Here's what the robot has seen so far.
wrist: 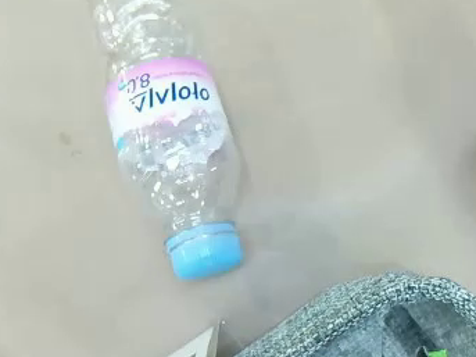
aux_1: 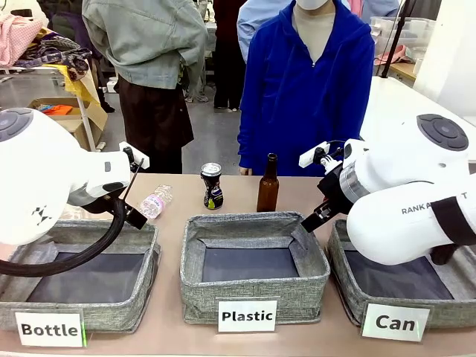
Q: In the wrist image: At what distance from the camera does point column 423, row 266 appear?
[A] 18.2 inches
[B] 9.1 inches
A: [B] 9.1 inches
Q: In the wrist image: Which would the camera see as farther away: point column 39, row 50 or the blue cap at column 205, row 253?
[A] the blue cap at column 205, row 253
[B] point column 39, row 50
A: [B] point column 39, row 50
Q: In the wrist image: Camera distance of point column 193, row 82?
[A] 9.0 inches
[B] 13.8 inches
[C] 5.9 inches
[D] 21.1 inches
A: [A] 9.0 inches
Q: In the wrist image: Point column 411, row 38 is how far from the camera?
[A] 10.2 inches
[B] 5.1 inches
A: [A] 10.2 inches
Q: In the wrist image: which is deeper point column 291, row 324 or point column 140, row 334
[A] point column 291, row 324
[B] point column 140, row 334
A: [B] point column 140, row 334
